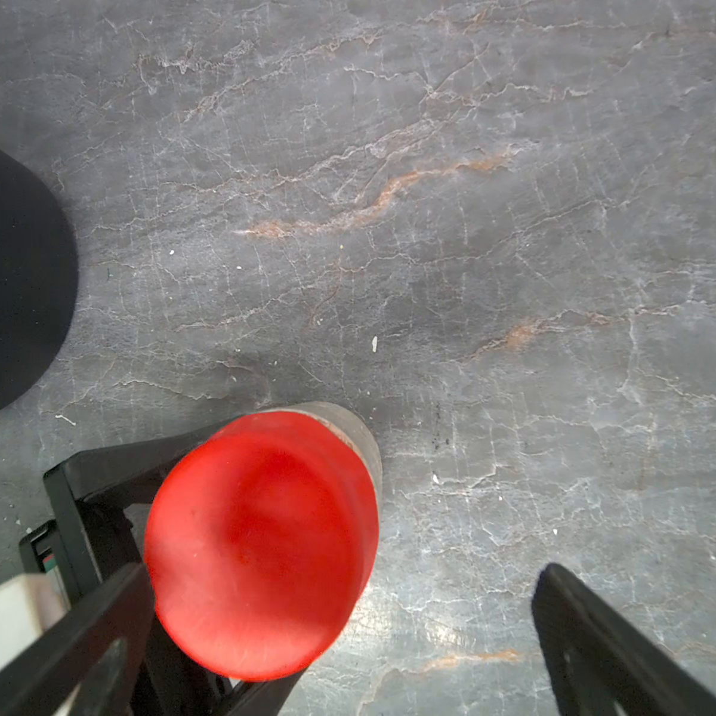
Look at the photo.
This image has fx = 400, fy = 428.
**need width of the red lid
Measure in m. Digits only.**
0.063

